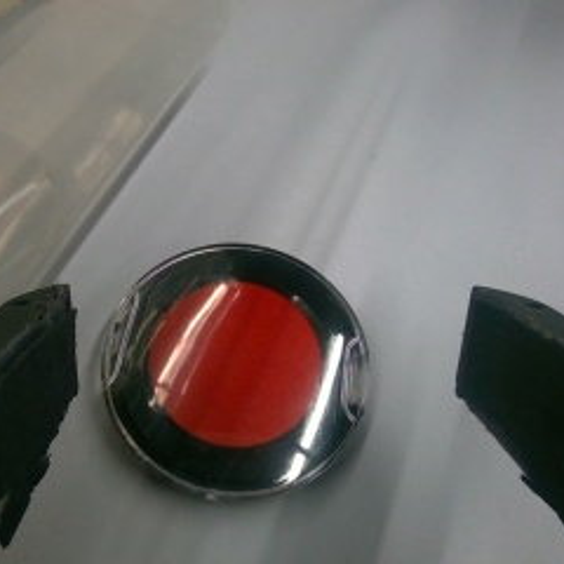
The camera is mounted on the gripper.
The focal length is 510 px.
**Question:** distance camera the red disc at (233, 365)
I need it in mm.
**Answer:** Roughly 121 mm.

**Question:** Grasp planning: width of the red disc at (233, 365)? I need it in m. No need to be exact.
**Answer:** Best guess: 0.04 m.

